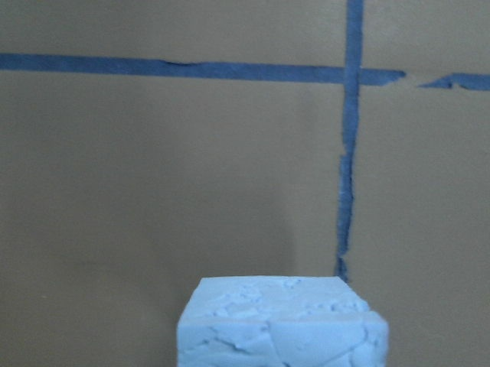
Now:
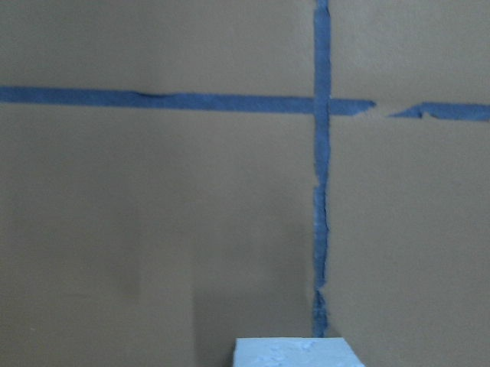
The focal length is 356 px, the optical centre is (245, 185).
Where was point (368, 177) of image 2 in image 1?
[395, 147]
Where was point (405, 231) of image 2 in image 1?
[429, 201]
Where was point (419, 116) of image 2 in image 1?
[449, 87]
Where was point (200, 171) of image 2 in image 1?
[229, 138]
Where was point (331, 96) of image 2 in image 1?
[361, 66]
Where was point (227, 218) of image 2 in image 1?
[255, 185]
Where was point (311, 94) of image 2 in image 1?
[342, 64]
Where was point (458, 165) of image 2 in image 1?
[485, 137]
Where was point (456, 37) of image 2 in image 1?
[489, 9]
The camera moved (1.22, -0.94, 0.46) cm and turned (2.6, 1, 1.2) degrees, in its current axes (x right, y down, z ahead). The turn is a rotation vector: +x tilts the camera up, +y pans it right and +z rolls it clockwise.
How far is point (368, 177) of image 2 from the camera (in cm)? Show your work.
Match in image 1: (395, 147)
Lens distortion: small
Without the rotation = (395, 147) rotated by (-2.6, -1, -1.2) degrees = (387, 160)
Shift in x = 387 - 368 = 19 px
Pixels from centre = 387 - 245 = 142 px
Depth = (focal length * move right - pixels from centre * move ahead) / shift = (356 * 1.22 - 142 * 0.46) / 19 = (434.32 - 65.32) / 19 = 369 / 19 = 19.4 cm
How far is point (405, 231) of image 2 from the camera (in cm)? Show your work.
Match in image 1: (429, 201)
Lens distortion: small
Without the rotation = (429, 201) rotated by (-2.6, -1, -1.2) degrees = (422, 213)
Shift in y = 213 - 231 = -18 px
Pixels from centre = 213 - 185 = 28 px
Depth = (focal length * move down - pixels from centre * move ahead) / shift = (356 * (-0.94) - 28 * 0.46) / (-18) = (-334.64 - 12.88) / (-18) = -347.52 / (-18) = 19.3 cm
